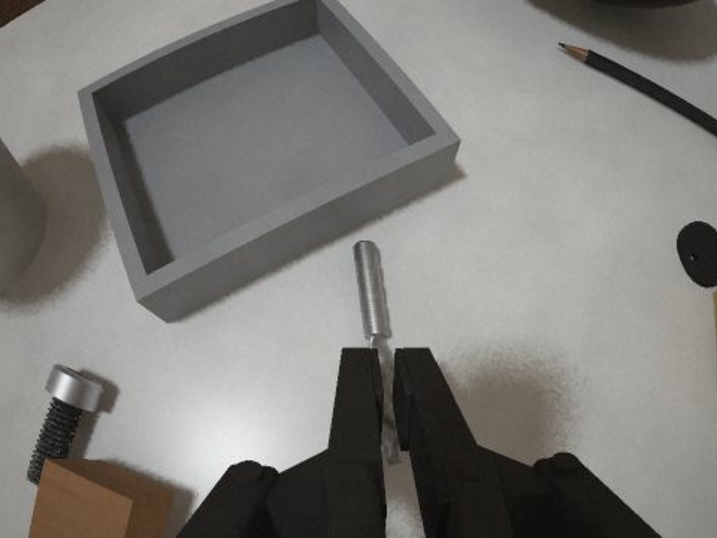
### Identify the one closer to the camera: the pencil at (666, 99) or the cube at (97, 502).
the cube

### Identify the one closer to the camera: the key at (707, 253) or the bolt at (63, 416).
the bolt

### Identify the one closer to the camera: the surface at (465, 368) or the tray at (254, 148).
the surface at (465, 368)

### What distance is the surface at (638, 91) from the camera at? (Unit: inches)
7 inches

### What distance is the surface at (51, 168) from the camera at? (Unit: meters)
0.17 meters

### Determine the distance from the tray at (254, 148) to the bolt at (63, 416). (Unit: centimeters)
12 centimeters

